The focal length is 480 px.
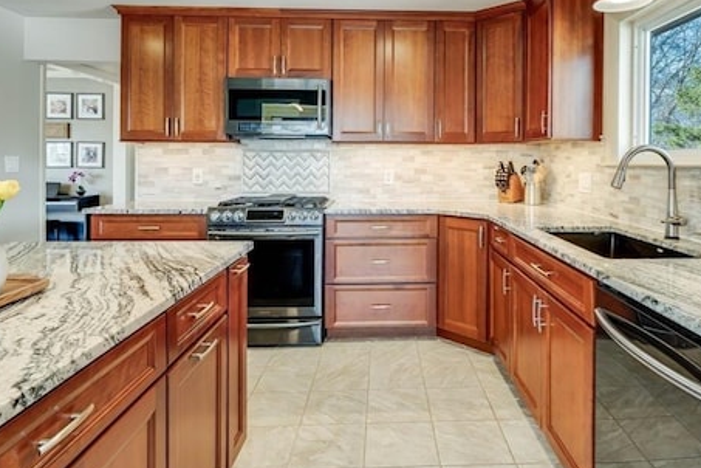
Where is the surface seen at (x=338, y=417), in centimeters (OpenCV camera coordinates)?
(-4, 84, 231)

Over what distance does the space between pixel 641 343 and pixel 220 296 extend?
1231mm

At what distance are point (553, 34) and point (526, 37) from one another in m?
0.40

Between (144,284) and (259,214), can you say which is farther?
(259,214)

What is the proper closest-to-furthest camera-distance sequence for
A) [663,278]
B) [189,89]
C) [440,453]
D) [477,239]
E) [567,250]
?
[663,278] < [567,250] < [440,453] < [477,239] < [189,89]

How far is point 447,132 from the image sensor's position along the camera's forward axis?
3.38 metres

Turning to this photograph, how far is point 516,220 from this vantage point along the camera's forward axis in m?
2.42

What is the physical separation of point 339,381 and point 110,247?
1.37m

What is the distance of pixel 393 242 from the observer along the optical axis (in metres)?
3.15

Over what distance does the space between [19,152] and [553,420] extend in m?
4.19

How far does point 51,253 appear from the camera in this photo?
5.76 feet

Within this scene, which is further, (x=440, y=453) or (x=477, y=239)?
(x=477, y=239)

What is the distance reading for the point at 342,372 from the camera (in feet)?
9.15

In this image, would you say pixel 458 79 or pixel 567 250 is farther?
pixel 458 79

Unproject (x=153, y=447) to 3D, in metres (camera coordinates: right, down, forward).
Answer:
(-0.43, 0.47, 1.17)

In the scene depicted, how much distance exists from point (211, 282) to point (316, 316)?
171cm

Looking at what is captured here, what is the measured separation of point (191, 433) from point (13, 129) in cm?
355

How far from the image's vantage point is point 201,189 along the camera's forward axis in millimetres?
3813

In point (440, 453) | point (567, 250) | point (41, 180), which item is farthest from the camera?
point (41, 180)

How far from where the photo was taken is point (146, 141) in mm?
3561

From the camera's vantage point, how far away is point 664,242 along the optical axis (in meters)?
1.78

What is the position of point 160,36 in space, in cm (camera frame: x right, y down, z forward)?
(-130, -138, 343)

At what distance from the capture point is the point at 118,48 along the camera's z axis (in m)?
3.83
